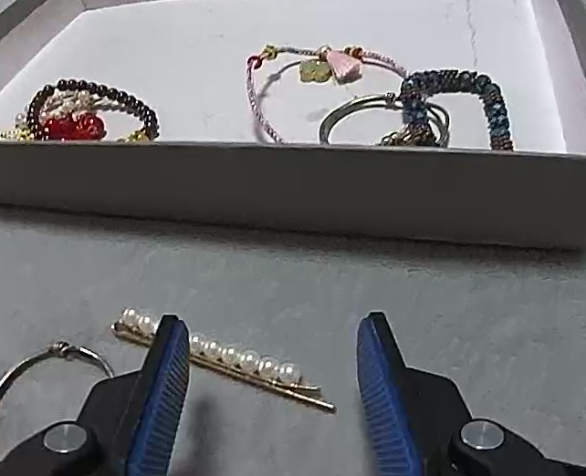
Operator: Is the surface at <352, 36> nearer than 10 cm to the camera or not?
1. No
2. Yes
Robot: 1
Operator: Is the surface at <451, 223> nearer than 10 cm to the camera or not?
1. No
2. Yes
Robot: 1
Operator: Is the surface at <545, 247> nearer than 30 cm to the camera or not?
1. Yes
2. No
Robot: 1
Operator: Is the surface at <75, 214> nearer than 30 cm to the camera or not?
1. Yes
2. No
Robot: 1
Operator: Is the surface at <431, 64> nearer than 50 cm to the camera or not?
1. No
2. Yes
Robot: 2
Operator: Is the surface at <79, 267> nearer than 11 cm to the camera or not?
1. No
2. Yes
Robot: 1
